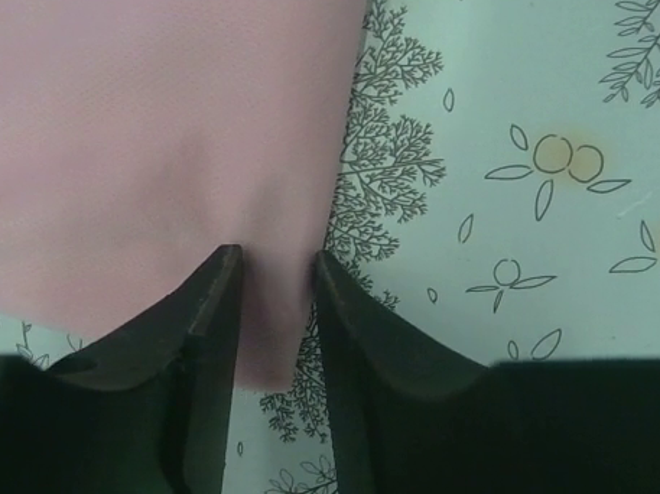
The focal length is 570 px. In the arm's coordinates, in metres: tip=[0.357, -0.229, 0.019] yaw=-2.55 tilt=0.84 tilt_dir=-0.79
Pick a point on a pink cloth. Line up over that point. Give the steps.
Pink cloth: pixel (94, 38)
Going straight down, the gripper lands at: (277, 258)
Offset right in the image ≈ -0.051 m
Offset up in the image ≈ 0.060 m
Image right, in the arm's axes = (cos(yaw), sin(yaw)) = (cos(-2.55), sin(-2.55)) = (-0.830, -0.558)
Image up, in the arm's axes = (-sin(yaw), cos(yaw)) = (0.558, -0.830)
Move = offset right × image right + offset up × image up = -0.051 × (-0.830, -0.558) + 0.060 × (0.558, -0.830) = (0.076, -0.021) m
New position = tip + move = (0.357, -0.229) + (0.076, -0.021) = (0.433, -0.250) m
Length of the move = √(0.076² + (-0.021)²) = 0.079 m
Lined up already (within 0.02 m)? 0.079 ≥ 0.02, so no
